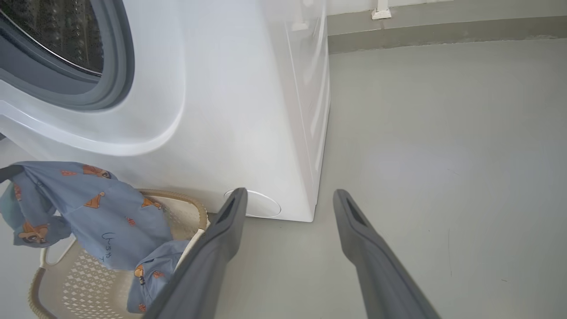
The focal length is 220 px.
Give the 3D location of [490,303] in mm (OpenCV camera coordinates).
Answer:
(296, 205, 291)

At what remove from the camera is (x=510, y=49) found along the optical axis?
2.181 ft

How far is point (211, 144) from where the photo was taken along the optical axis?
0.937 ft

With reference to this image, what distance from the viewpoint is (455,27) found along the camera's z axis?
72.1 cm

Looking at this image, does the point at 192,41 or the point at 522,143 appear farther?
the point at 522,143

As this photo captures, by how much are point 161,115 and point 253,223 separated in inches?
10.91

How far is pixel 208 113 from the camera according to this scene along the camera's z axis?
0.795ft

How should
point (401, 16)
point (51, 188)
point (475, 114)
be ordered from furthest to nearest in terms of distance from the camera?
point (401, 16) → point (475, 114) → point (51, 188)

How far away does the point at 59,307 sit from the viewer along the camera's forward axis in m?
0.32

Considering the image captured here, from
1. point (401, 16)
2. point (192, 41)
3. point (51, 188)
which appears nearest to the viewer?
point (192, 41)

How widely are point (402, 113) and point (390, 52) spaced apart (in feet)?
1.19

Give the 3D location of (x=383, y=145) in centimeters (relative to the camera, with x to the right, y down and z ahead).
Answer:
(24.3, -3.3, 52.1)

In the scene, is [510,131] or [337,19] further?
[337,19]

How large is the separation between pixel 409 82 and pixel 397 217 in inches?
18.19

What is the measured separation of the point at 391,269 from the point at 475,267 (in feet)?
1.31

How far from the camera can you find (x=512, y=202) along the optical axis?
370mm

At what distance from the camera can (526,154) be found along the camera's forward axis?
42.1 centimetres

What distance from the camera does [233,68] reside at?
19.2 centimetres

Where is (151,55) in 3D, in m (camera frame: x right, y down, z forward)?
(-0.132, -0.106, 0.219)

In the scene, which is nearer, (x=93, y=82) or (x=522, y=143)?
(x=93, y=82)

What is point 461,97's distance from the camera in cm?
57.0

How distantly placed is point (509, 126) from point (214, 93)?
2.106 feet

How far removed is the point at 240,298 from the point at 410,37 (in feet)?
3.12
